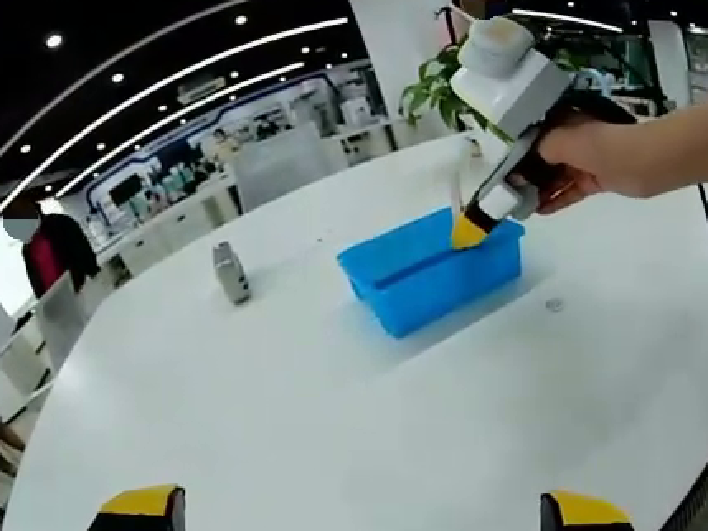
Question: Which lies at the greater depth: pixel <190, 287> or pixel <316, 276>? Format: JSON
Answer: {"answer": "pixel <190, 287>"}

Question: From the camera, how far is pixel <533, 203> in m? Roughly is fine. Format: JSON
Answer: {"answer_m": 0.25}

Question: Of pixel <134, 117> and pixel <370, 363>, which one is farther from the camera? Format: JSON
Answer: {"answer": "pixel <134, 117>"}

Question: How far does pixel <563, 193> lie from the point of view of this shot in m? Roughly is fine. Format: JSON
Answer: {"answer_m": 0.25}

